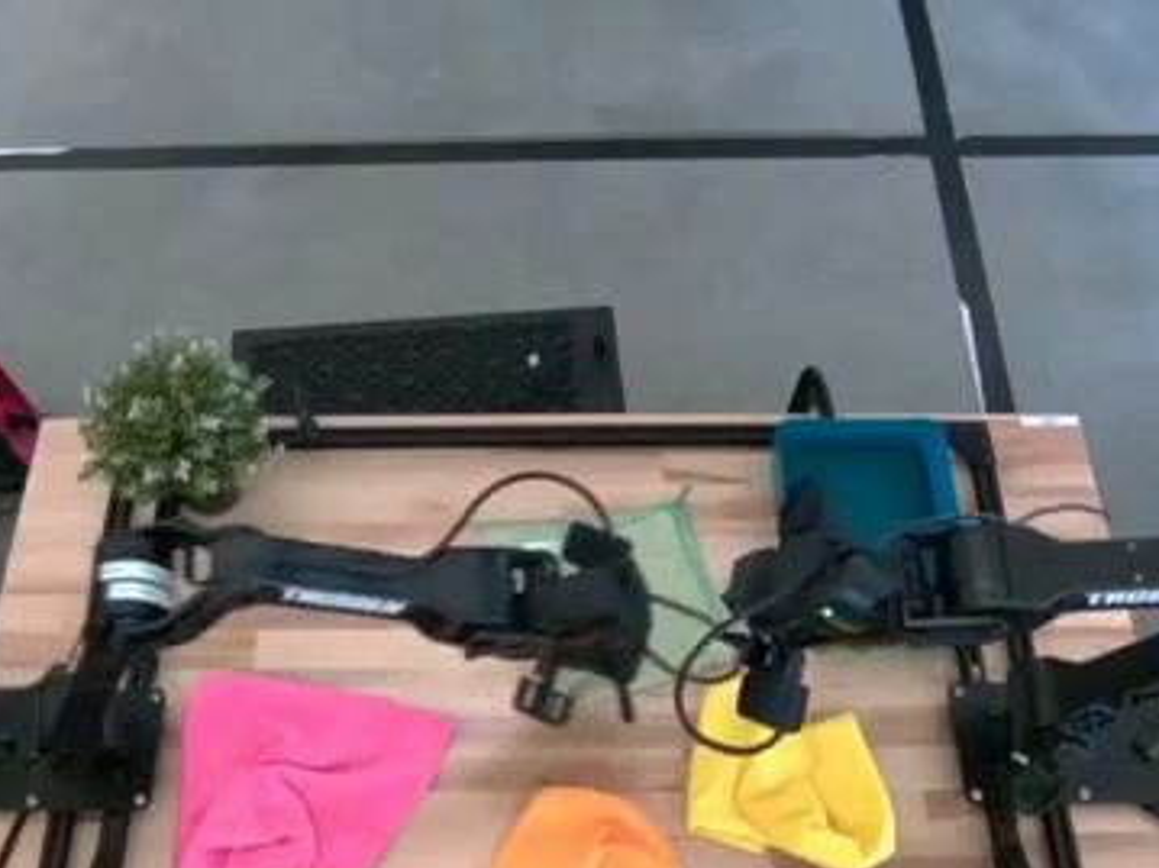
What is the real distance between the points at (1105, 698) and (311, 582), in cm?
65.2
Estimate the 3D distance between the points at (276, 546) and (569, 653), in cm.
28.5
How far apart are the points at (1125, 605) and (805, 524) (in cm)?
23.9
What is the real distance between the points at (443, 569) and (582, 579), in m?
0.110
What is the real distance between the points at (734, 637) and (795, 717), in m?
0.090
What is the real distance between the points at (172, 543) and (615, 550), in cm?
37.5
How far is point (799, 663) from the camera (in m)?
0.843
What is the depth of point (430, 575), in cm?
76.7
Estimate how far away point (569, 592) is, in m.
0.805
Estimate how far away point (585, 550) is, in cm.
93.1
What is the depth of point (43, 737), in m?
0.892
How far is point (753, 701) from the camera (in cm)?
80.4
